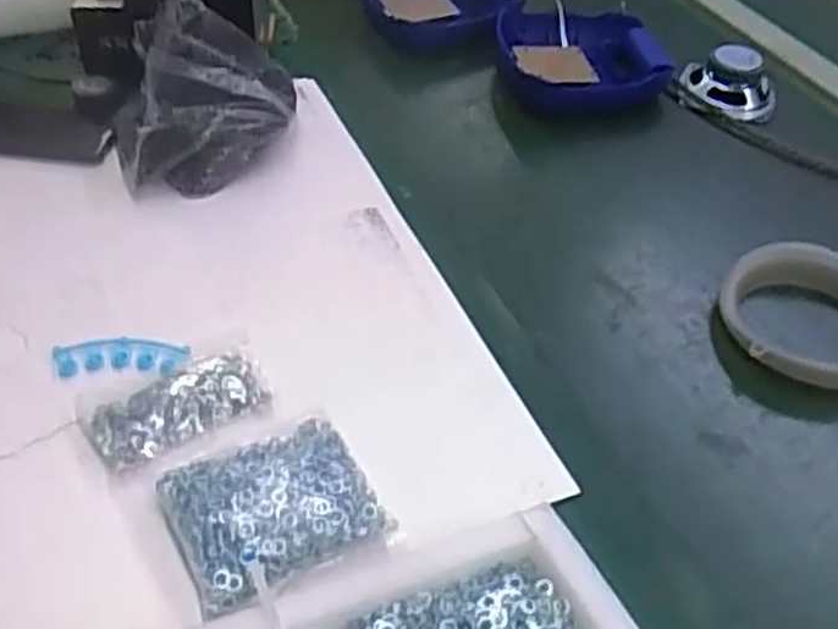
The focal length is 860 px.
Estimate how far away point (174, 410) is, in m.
0.588
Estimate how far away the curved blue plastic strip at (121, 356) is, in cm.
64.0
